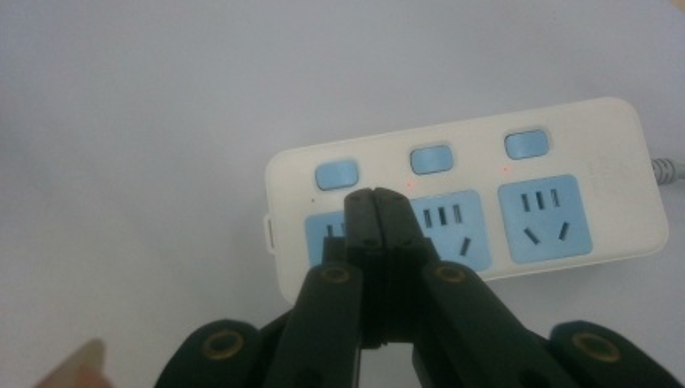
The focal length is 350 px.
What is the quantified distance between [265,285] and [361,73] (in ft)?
0.407

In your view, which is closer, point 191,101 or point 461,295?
point 461,295

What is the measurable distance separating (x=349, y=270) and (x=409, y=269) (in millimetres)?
15

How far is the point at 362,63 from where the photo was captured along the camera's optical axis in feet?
0.632

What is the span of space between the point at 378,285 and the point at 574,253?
0.358 feet

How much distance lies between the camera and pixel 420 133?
0.156 m

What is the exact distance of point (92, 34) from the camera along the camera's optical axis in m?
0.203

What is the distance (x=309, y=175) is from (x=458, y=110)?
0.294 feet

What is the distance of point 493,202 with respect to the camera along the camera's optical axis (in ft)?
0.492

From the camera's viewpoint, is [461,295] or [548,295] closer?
[461,295]

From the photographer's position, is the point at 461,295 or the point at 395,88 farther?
the point at 395,88

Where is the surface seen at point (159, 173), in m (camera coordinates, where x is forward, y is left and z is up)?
(0.191, 0.100, 0.011)

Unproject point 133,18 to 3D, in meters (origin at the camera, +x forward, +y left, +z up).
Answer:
(0.203, 0.122, 0.102)

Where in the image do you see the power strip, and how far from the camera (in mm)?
(621,138), 151 mm

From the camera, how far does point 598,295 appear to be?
17.2 centimetres

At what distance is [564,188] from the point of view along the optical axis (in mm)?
149

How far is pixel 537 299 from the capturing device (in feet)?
0.570

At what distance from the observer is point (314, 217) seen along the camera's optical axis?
6.07 inches
